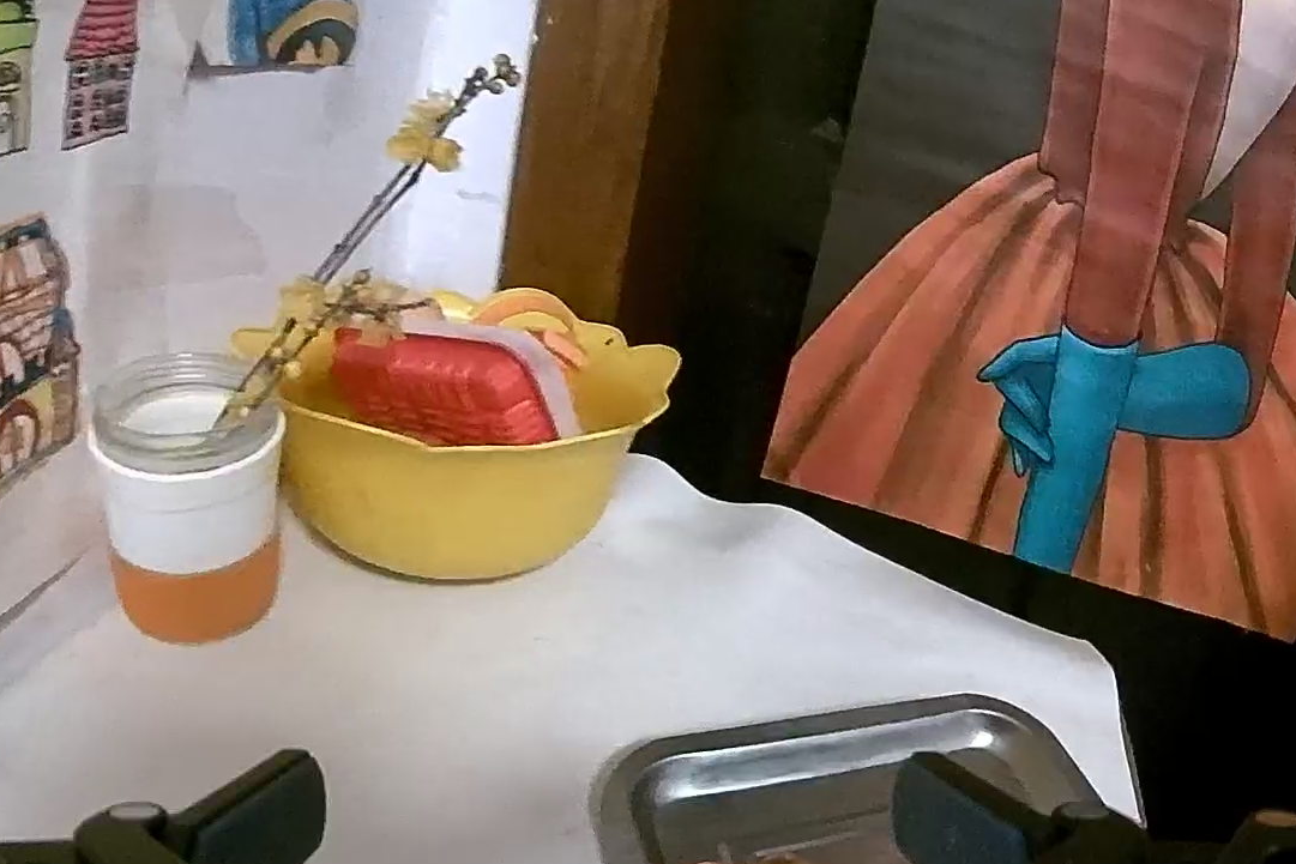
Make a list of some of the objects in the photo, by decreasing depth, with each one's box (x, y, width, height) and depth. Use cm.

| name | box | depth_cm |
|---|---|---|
| red package | [331, 324, 248, 122] | 39.4 |
| yellow plastic bowl | [281, 322, 399, 259] | 37.1 |
| glass jar | [91, 352, 193, 290] | 31.4 |

